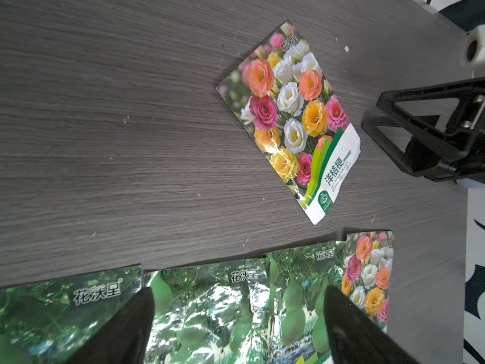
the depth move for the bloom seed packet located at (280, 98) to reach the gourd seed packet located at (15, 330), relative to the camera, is closer
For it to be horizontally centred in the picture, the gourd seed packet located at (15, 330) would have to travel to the right.
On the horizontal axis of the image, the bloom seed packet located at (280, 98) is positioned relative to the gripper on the right.
